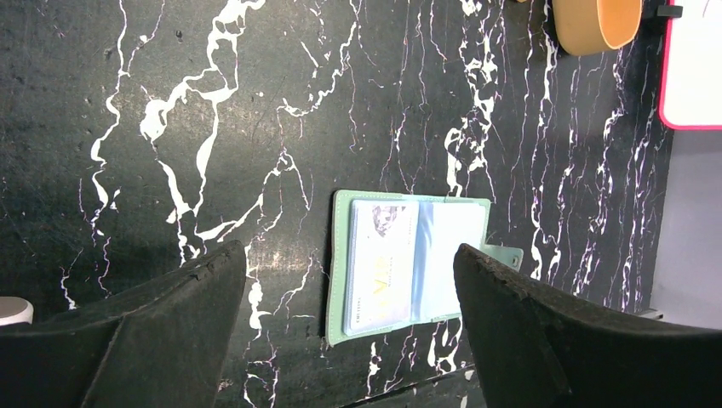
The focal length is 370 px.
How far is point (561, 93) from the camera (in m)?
0.390
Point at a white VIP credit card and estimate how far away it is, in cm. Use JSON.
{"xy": [384, 220], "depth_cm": 25.7}
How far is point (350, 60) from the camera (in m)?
0.240
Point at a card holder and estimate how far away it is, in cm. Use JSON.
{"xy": [439, 223], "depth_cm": 28.7}
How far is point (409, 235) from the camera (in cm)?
27.2
